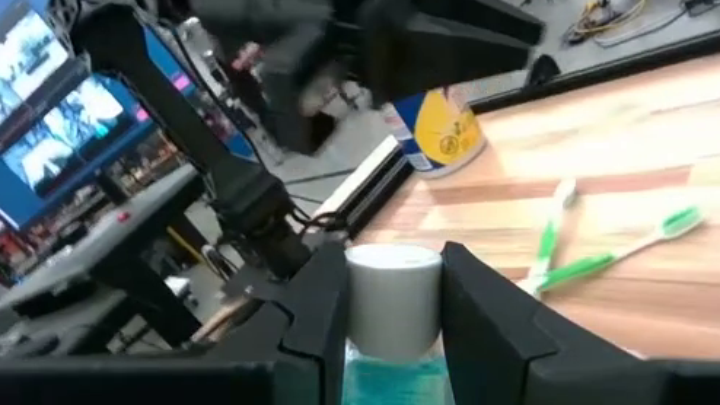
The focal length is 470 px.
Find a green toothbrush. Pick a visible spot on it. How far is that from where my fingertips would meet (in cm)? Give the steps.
Where the fingertips would meet: at (393, 262), depth ≈ 10.9 cm
Green toothbrush: at (685, 219), depth ≈ 33.1 cm
Ahead = object depth - fingertip depth = 33.1 - 10.9 = 22.2 cm
Right of the fingertips ≈ 22.9 cm
Down from the fingertips ≈ 0.8 cm
Total distance = √(ahead² + right² + down²) = √(22.2² + 22.9² + 0.8²) = 31.9 cm
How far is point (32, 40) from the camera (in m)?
0.964
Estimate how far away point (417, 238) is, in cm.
54.9
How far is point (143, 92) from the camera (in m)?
0.532
